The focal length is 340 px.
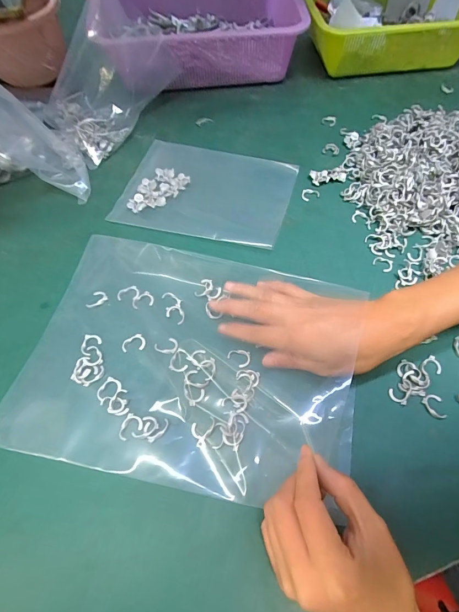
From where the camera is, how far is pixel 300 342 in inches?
10.56

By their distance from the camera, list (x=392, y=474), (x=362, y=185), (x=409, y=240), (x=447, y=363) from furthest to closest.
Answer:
(x=362, y=185)
(x=409, y=240)
(x=447, y=363)
(x=392, y=474)

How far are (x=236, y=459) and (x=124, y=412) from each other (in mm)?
104

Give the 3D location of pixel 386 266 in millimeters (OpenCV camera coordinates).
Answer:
(171, -41, 358)

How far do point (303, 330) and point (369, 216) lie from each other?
0.672 feet

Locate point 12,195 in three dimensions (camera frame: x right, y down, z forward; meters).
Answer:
(-0.264, -0.134, 0.455)

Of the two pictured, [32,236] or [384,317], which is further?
[32,236]

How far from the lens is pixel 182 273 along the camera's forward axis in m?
0.36

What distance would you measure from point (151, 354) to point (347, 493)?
0.20 metres

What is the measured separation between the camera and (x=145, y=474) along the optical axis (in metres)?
0.27

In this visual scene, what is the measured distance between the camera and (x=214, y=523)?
0.25 meters

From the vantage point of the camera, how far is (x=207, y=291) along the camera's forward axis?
1.152ft

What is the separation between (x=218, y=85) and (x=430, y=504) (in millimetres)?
607

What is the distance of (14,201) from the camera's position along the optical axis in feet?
1.48

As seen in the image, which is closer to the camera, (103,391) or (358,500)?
(358,500)

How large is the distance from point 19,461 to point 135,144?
16.33 inches

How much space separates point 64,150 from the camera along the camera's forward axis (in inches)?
17.84

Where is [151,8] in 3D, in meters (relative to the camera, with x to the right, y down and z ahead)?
(-0.122, -0.479, 0.599)

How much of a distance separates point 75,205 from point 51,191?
1.56 inches

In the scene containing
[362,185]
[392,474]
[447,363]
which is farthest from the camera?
[362,185]

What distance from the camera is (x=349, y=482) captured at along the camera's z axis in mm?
204

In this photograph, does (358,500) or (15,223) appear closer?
(358,500)

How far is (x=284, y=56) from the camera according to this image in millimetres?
514
